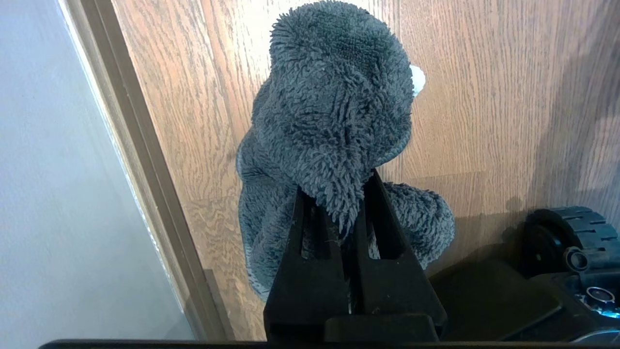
1. camera to the spot at [48, 55] distance pls
34.6 cm
2. Is the spot at [82, 215] nearer the camera than the spot at [169, 333], or is it the reverse?
the spot at [82, 215]
3. Can you estimate how far the spot at [48, 55] is from the spot at [169, 333]?
44.0 cm
4. From this vantage point, how far off is the spot at [117, 240]?
43.2 cm
5. What's the distance from my viewpoint to the spot at [220, 166]?
52.6 cm
6. Compute the depth of the spot at [29, 322] in camera coordinates.
31.3 cm
7. Distance of the spot at [117, 240] relative to the spot at [82, 215]?
6.8 cm
8. Depth of the spot at [482, 179] from the viewer?
51.8 cm
